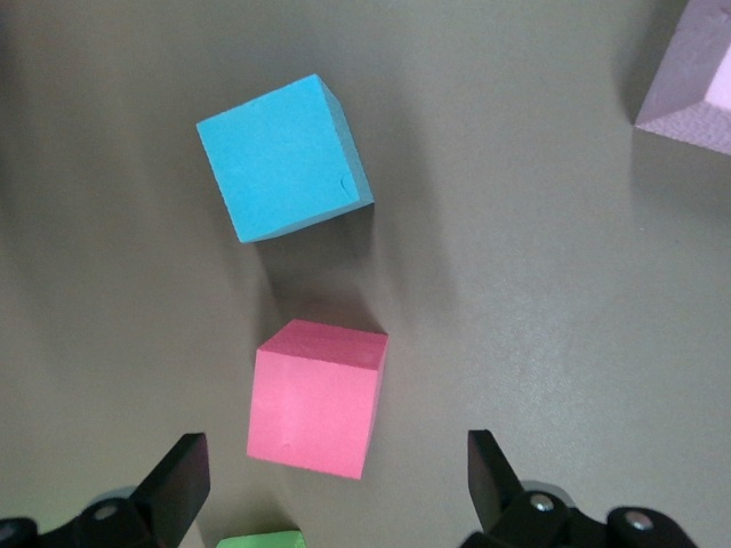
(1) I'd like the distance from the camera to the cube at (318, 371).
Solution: The cube at (318, 371) sits about 21.1 cm away.
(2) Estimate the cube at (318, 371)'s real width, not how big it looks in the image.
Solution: 6.0 cm
